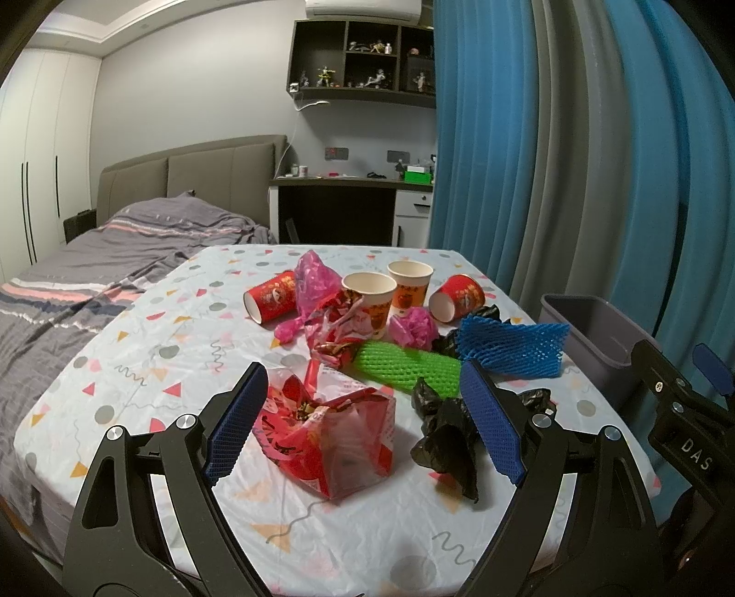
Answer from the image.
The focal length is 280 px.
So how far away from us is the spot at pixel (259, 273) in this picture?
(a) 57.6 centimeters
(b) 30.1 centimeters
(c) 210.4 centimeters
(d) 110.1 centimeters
(a) 57.6 centimeters
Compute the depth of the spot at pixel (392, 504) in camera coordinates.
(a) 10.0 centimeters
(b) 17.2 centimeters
(b) 17.2 centimeters
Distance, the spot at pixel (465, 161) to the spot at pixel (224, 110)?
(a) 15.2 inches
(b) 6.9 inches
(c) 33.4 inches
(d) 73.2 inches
(d) 73.2 inches
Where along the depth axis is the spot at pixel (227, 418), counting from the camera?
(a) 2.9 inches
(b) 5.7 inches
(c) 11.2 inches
(a) 2.9 inches
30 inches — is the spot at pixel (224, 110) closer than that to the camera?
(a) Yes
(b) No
(b) No
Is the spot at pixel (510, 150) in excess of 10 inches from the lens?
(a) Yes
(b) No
(a) Yes
